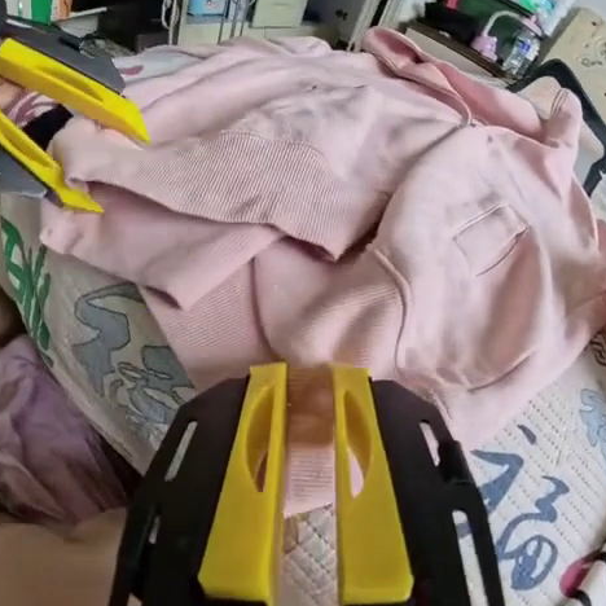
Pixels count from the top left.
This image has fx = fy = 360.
Query: For the log: distance between the surface at x=240, y=512 and the surface at x=558, y=167 (m)?
Result: 0.583
Query: Report the depth value at the surface at x=394, y=482. [m]
Result: 0.072
Query: Depth order question: does the surface at x=197, y=574 come after the surface at x=352, y=403 going away from the camera?
Result: No.
Query: how far away is the surface at x=558, y=167 from the camera in this shot
[m]
Result: 0.438
Query: What distance is the surface at x=360, y=539 from the camera at (m)?
Result: 0.060
Query: Verify: the surface at x=240, y=512 has smaller depth from the camera than the surface at x=338, y=57.
Result: Yes.
